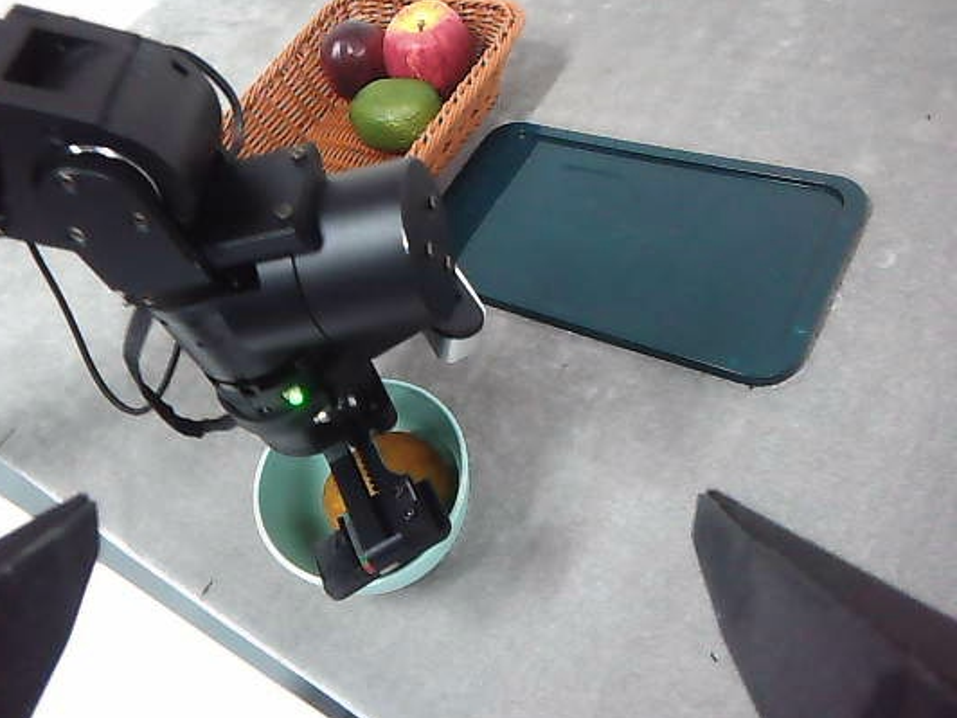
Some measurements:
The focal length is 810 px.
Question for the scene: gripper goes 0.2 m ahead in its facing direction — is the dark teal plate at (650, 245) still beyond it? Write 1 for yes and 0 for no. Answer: 1
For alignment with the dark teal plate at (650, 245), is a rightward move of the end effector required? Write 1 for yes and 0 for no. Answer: 1
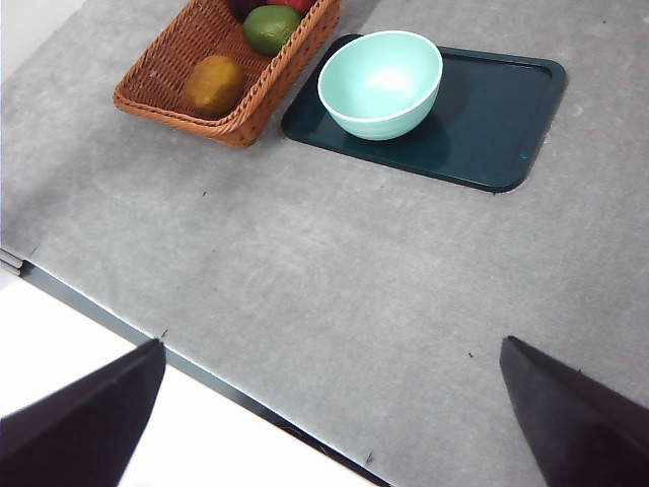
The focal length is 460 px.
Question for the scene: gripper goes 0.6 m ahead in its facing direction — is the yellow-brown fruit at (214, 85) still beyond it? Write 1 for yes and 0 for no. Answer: 0
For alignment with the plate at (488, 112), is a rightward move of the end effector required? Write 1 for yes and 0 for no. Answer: 1
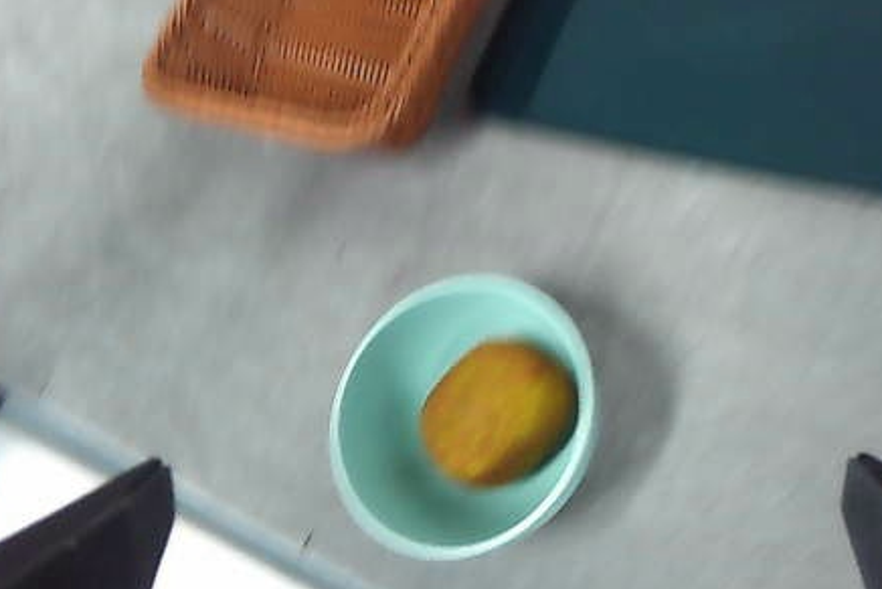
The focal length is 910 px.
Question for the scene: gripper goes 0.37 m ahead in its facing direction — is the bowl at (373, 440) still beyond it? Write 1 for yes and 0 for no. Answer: 0
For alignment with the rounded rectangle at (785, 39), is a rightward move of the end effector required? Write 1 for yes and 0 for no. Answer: 1
